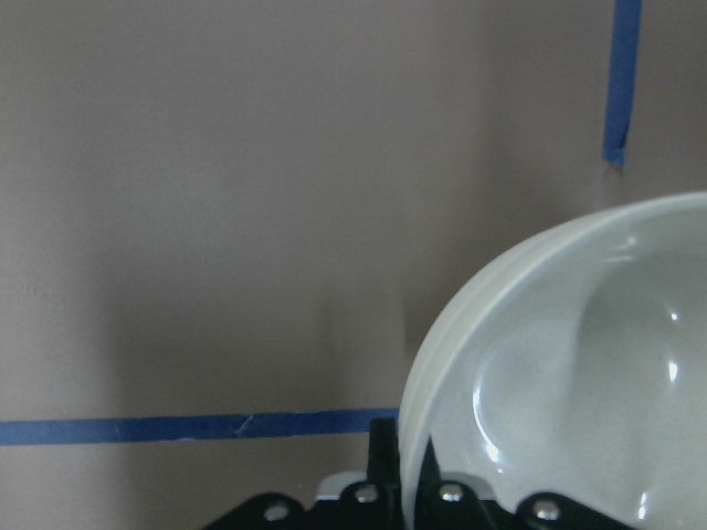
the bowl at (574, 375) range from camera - 20.1 cm
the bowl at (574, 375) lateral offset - right: 7.3 cm
